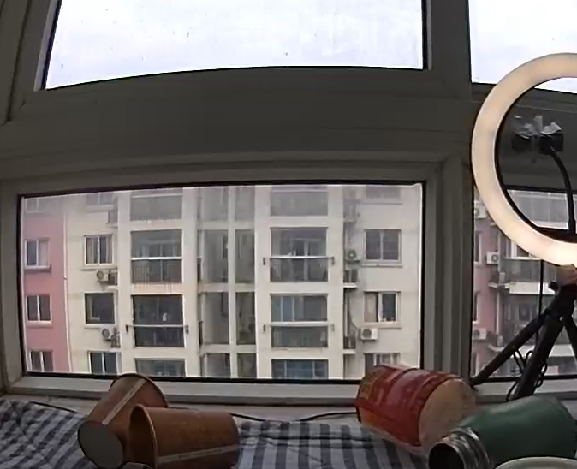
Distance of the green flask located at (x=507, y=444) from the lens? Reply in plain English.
Maybe 14.0 inches.
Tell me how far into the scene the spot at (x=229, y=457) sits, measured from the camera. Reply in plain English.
17.0 inches from the camera.
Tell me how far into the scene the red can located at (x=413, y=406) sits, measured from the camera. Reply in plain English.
Close to 17.8 inches.
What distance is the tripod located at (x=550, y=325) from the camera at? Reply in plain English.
It's about 22.9 inches away.
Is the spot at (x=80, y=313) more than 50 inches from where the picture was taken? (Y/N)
N.
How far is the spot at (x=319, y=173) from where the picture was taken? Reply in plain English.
About 28.5 inches.
